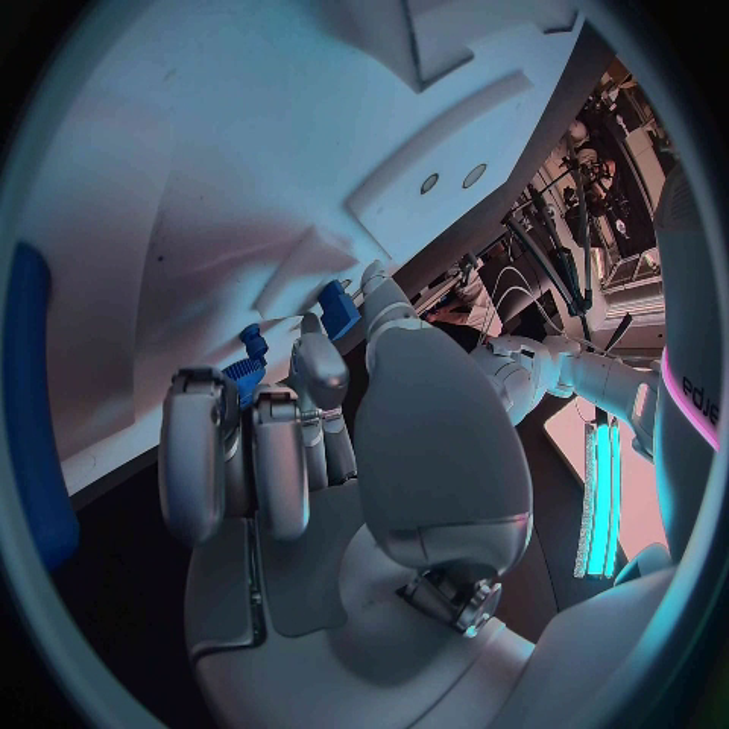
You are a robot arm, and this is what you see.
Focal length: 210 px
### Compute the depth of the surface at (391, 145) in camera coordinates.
~0.065 m

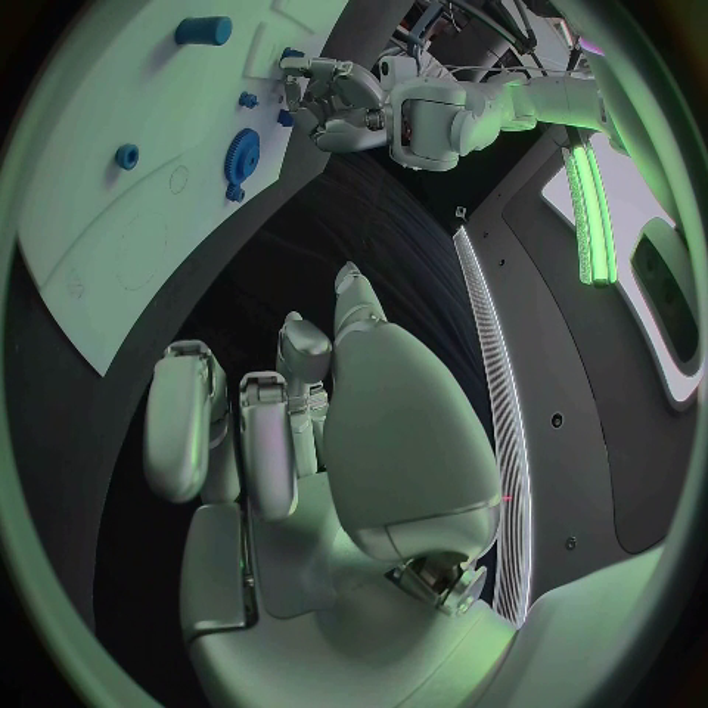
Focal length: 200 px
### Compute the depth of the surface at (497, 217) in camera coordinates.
~1.812 m

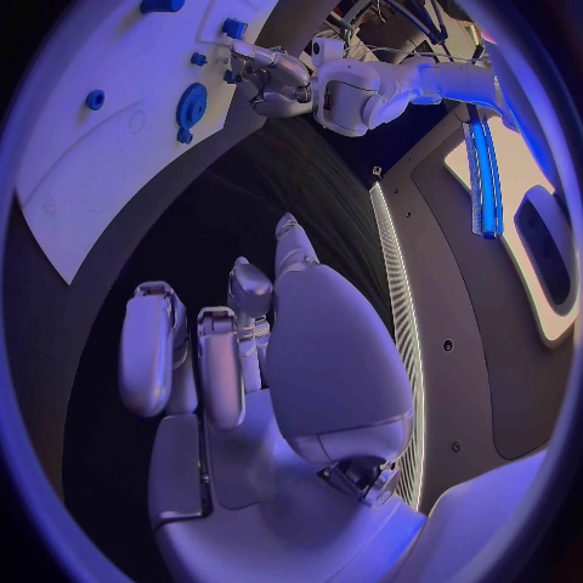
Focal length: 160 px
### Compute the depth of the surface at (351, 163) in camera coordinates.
~2.251 m

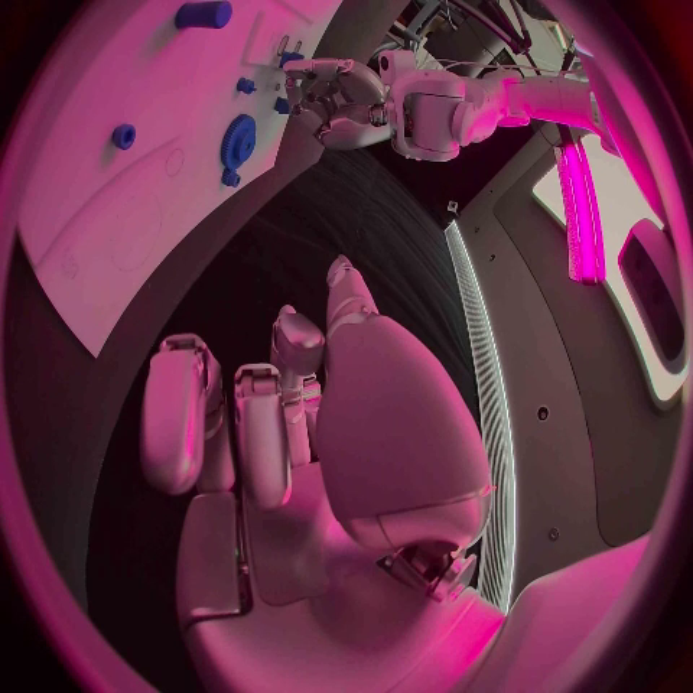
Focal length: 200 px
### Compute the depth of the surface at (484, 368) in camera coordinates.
~1.340 m

